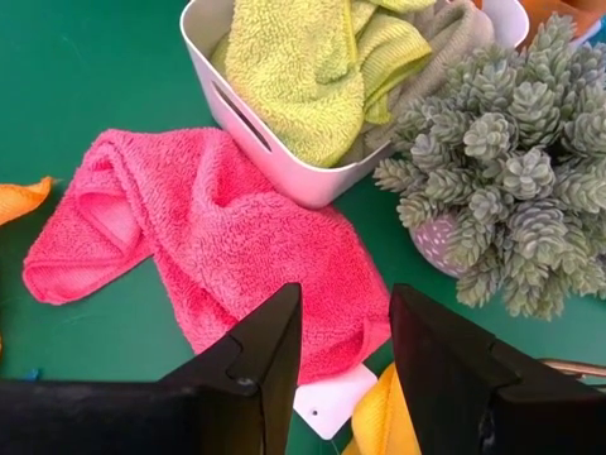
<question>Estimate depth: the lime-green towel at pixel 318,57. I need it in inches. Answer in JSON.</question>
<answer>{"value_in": 8.5}</answer>
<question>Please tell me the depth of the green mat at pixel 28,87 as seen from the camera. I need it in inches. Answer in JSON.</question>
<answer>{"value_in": 11.6}</answer>
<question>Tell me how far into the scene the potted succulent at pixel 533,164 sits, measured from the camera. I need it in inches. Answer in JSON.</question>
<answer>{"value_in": 6.8}</answer>
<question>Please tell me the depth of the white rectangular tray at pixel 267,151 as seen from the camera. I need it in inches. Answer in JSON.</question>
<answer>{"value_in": 9.4}</answer>
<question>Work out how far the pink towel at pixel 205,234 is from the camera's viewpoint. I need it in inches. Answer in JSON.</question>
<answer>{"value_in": 9.2}</answer>
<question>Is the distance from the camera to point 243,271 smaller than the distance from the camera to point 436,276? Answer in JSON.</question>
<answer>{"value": true}</answer>
